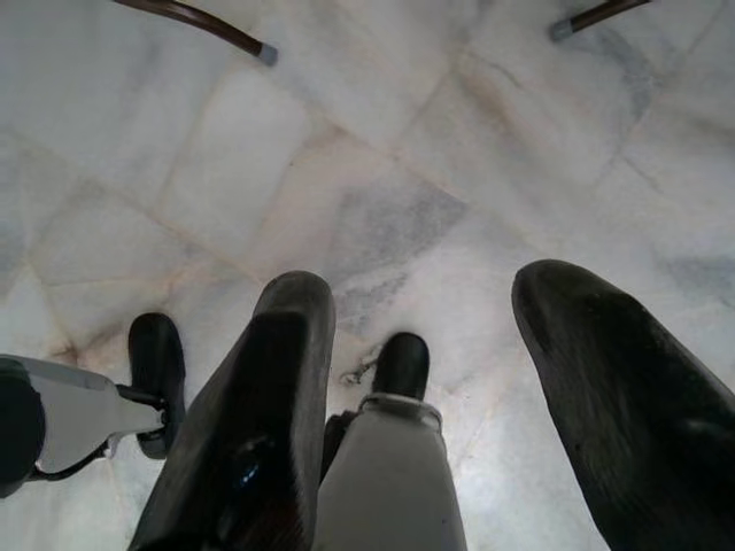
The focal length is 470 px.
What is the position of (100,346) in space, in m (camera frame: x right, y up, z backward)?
(-0.377, -0.101, -0.650)

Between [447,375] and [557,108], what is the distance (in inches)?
16.59

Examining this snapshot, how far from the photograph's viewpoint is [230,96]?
667 millimetres

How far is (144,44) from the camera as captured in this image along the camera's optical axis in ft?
2.185

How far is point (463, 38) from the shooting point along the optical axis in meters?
0.679

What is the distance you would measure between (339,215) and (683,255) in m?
0.503

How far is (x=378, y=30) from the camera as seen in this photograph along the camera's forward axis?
678 mm

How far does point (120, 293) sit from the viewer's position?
0.653m

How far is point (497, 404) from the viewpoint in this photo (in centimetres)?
64.9

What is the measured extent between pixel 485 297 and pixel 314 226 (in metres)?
0.263

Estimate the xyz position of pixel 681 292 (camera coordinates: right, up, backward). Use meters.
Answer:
(0.454, -0.025, -0.667)

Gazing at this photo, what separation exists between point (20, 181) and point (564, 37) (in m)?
0.815

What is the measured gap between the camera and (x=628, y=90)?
678 millimetres

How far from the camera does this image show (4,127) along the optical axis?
65.8cm

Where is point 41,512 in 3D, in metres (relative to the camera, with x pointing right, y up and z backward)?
(-0.454, -0.331, -0.647)

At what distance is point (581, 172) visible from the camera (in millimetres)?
671

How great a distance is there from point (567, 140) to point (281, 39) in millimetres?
443

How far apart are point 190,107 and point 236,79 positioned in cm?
7.7
